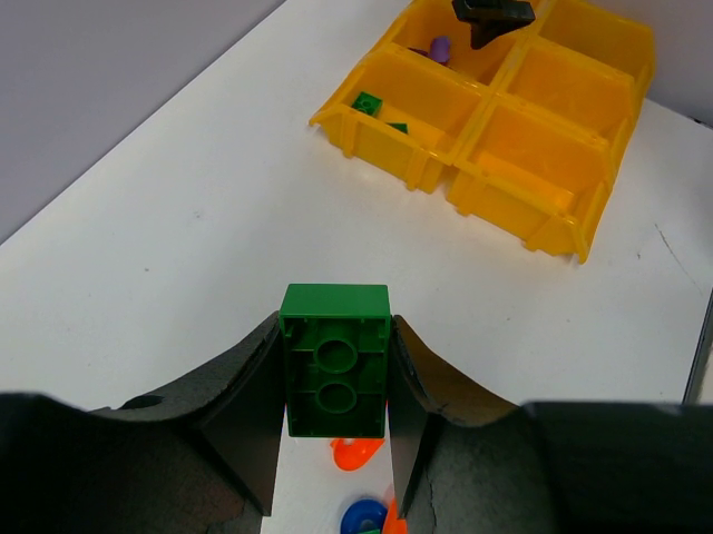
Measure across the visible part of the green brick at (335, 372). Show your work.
Real size ≈ 5.0 cm
Edges: (335, 285), (335, 436)
Size in pixels = 436 - 285 = 151 px
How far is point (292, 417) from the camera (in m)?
0.136
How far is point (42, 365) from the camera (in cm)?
41.3
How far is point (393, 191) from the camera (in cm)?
53.1
